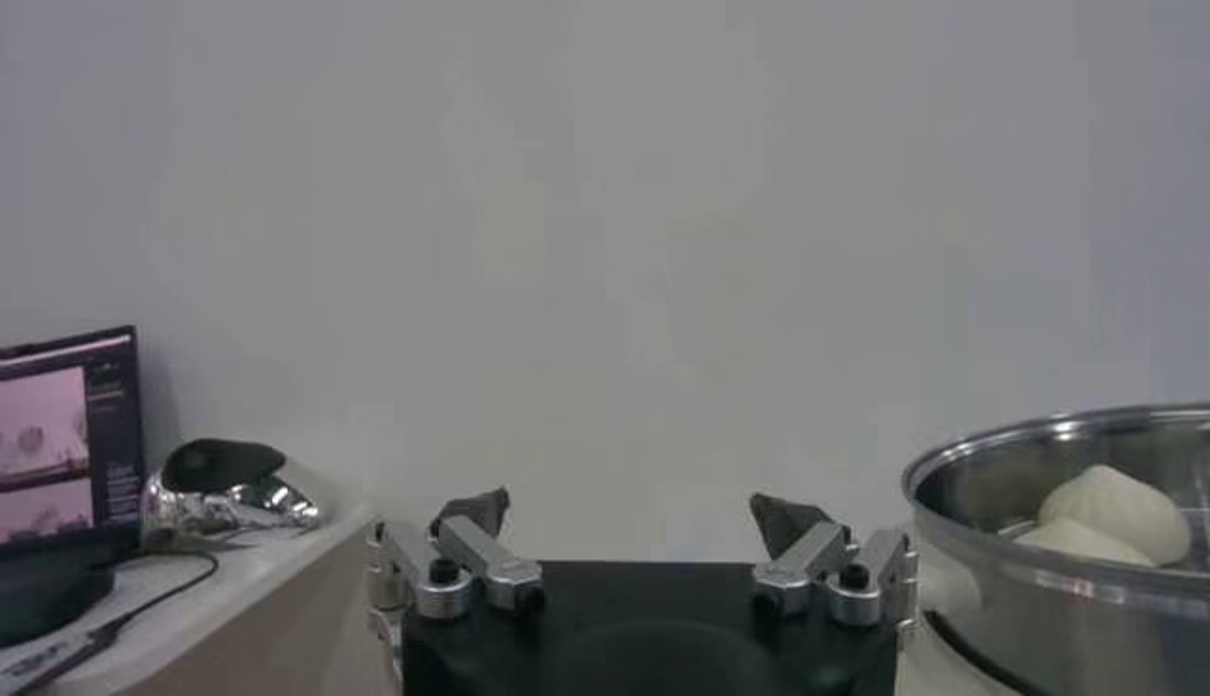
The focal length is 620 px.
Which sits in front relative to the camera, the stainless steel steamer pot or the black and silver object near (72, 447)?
stainless steel steamer pot
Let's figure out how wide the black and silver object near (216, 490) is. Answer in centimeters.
9.9
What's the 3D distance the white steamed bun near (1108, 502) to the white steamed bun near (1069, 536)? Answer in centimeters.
8.5
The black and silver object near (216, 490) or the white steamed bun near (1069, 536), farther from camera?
black and silver object
